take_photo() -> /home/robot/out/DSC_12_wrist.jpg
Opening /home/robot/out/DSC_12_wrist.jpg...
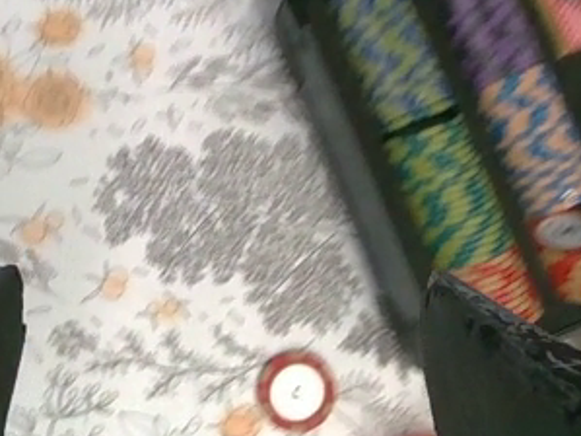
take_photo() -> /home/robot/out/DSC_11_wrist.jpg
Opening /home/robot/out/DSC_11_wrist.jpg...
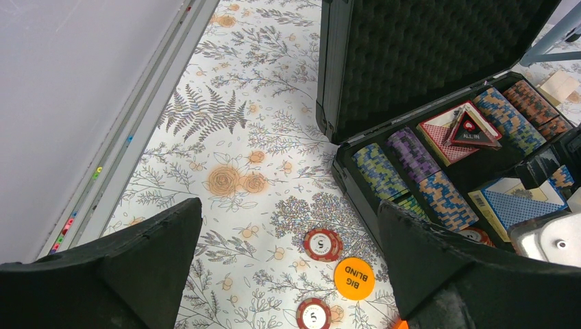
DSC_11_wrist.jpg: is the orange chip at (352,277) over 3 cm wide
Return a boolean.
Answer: True
